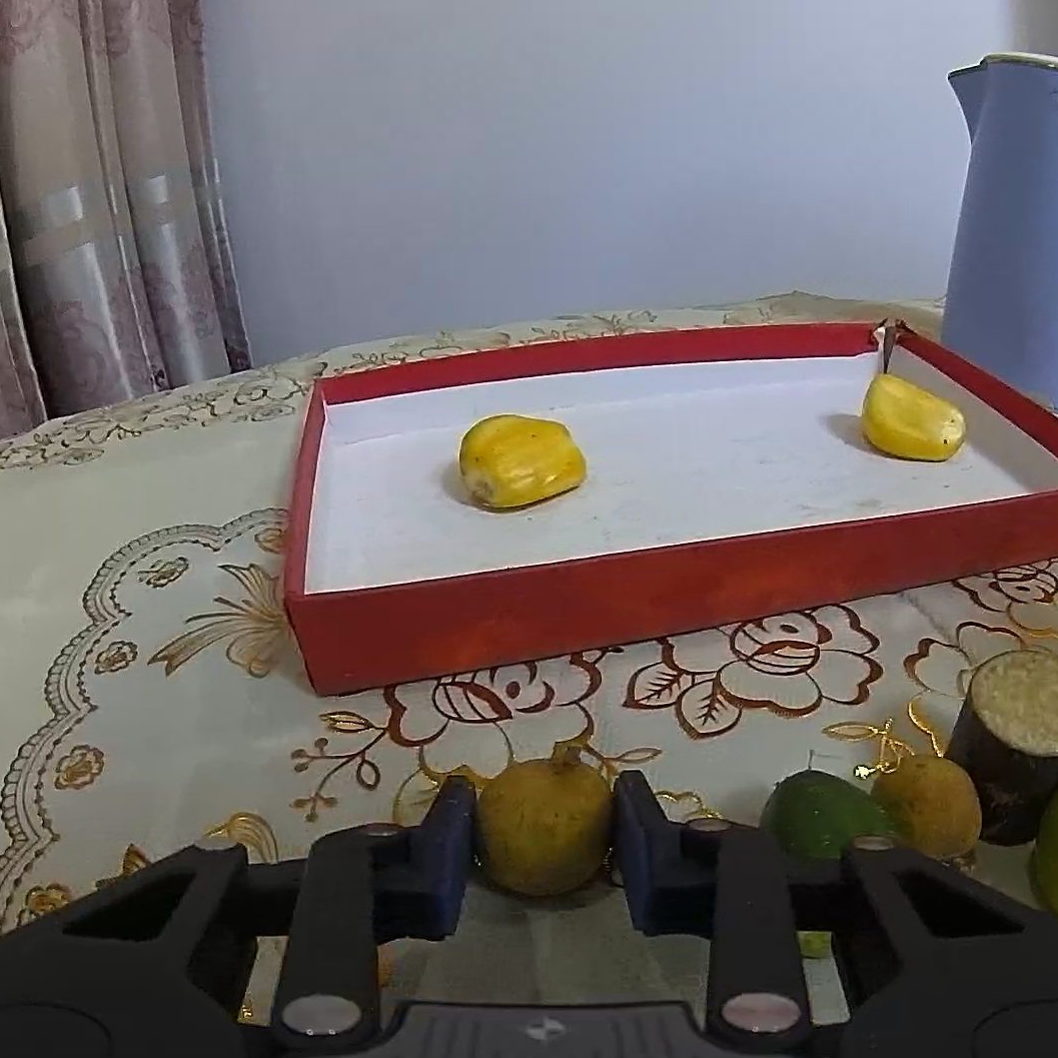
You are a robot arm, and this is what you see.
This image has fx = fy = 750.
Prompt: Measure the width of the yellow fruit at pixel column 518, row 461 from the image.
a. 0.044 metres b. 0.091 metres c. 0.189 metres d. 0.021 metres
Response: a

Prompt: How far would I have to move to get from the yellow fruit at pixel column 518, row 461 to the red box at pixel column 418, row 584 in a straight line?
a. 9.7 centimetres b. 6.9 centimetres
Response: a

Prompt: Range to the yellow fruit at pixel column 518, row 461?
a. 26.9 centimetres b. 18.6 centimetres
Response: a

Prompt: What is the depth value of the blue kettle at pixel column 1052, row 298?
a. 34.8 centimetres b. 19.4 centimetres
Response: a

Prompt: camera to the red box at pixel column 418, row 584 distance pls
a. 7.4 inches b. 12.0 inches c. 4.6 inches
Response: a

